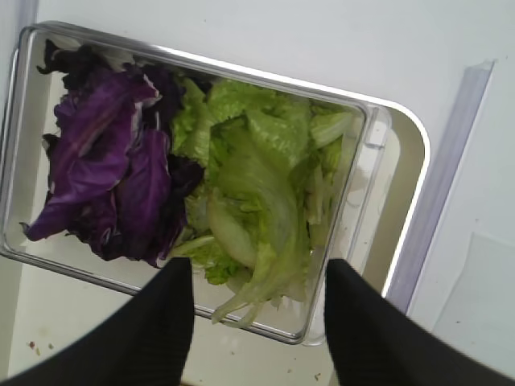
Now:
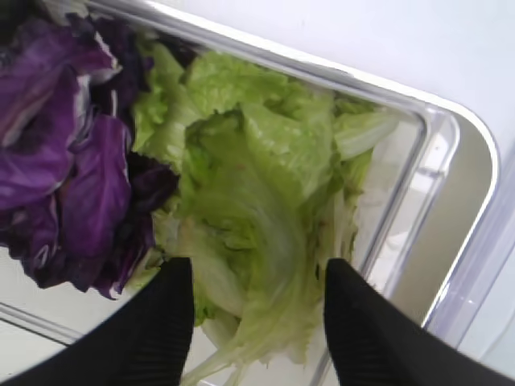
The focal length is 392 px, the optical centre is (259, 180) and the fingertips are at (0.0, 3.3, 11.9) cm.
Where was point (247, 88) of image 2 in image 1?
[249, 102]
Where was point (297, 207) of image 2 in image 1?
[287, 176]
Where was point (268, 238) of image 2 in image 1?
[271, 207]
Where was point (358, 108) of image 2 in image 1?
[327, 111]
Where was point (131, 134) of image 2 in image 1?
[170, 141]
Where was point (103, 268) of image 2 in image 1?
[150, 243]
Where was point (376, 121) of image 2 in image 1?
[339, 117]
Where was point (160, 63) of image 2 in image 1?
[189, 90]
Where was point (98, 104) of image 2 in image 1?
[147, 122]
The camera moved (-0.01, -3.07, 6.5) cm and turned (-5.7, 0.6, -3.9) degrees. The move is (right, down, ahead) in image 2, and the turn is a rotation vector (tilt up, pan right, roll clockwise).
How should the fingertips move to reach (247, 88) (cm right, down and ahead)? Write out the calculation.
In image 1: (249, 102)
Lens distortion: small
Without the rotation = (249, 102) rotated by (5.7, -0.6, 3.9) degrees = (251, 60)
Parallax in y = 60 − 88 = -28 px
Pixels from centre = 60 − 180 = -120 px
Depth = (focal length × move down − pixels from centre × move ahead) ÷ parallax = (392 × (-3.07) − (-120) × 6.5) ÷ (-28) = (-1203.44 − (-780)) ÷ (-28) = -423.44 ÷ (-28) = 15.1 cm
Right of the camera = (x − centre x) × depth ÷ focal length = (247 − 259) × 15.1 ÷ 392 = -0.5 cm
Down from the camera = (y − centre y) × depth ÷ focal length = (88 − 180) × 15.1 ÷ 392 = -3.5 cm
Offset = (right, down, depth) − fingertips = (-0.5, -3.5, 15.1) − (0.0, 3.3, 11.9) = (-0.5, -6.8, 3.2) cm
Between the fingers? no
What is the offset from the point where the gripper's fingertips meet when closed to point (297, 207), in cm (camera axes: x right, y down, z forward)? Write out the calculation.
In image 1: (287, 176)
Lens distortion: small
Without the rotation = (287, 176) rotated by (5.7, -0.6, 3.9) degrees = (285, 139)
Parallax in y = 139 − 207 = -68 px
Pixels from centre = 139 − 180 = -41 px
Depth = (focal length × move down − pixels from centre × move ahead) ÷ parallax = (392 × (-3.07) − (-41) × 6.5) ÷ (-68) = (-1203.44 − (-266.5)) ÷ (-68) = -936.94 ÷ (-68) = 13.8 cm
Right of the camera = (x − centre x) × depth ÷ focal length = (297 − 259) × 13.8 ÷ 392 = 1.3 cm
Down from the camera = (y − centre y) × depth ÷ focal length = (207 − 180) × 13.8 ÷ 392 = 1.0 cm
Offset = (right, down, depth) − fingertips = (1.3, 1.0, 13.8) − (0.0, 3.3, 11.9) = (1.3, -2.3, 1.9) cm
Between the fingers? no
